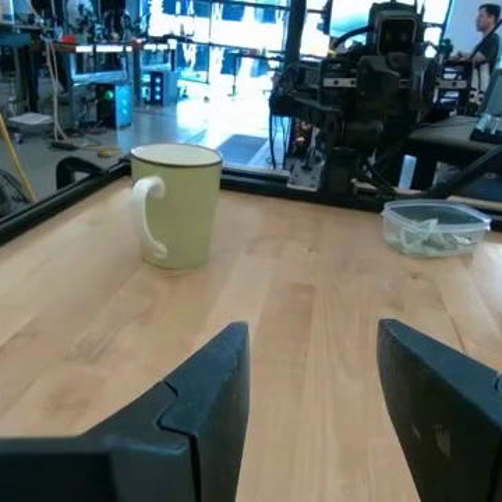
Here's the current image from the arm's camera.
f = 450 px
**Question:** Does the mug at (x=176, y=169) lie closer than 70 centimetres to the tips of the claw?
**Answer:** Yes

